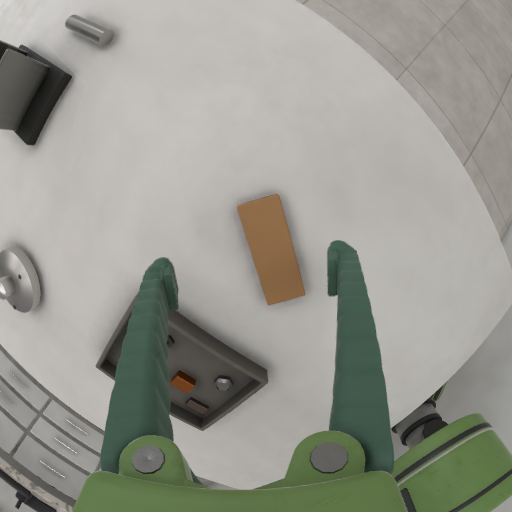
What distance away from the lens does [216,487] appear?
5.763ft

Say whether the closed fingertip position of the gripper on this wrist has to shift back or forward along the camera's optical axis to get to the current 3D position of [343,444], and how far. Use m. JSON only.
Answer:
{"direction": "back", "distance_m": 0.186}

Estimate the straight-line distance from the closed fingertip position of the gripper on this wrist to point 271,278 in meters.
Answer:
0.07

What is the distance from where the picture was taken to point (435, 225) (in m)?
0.30

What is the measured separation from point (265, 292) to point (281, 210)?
0.10m

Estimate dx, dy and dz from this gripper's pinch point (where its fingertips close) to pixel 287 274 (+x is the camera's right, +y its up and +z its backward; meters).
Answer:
(0.043, -0.010, -0.068)

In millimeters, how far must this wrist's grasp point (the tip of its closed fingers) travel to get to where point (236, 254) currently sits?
77

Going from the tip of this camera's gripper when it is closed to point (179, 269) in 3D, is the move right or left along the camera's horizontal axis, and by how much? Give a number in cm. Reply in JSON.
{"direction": "left", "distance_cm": 9.3}

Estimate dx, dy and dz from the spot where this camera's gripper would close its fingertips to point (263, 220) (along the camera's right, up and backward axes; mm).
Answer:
(13, 52, -49)

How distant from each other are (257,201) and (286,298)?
0.12 metres

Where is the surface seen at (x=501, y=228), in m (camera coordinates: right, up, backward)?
(1.634, 0.183, -1.106)

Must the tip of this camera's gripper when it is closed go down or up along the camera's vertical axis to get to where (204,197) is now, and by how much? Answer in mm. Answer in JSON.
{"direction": "up", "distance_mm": 81}

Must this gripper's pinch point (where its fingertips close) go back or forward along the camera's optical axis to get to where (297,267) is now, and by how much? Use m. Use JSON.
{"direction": "forward", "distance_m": 0.066}

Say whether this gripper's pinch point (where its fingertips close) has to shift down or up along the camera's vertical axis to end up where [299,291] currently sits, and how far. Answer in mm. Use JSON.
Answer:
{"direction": "down", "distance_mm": 32}

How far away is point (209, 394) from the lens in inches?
14.52

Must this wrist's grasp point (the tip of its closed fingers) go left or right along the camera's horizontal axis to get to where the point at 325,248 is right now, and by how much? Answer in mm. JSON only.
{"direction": "right", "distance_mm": 91}

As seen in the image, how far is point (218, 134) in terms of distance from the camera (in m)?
0.27

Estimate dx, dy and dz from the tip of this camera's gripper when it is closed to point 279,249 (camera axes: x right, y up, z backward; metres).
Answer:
(0.032, 0.020, -0.059)

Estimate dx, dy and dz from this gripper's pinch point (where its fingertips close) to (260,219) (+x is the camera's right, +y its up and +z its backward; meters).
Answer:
(0.010, 0.053, -0.049)

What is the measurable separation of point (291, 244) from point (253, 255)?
0.151 feet
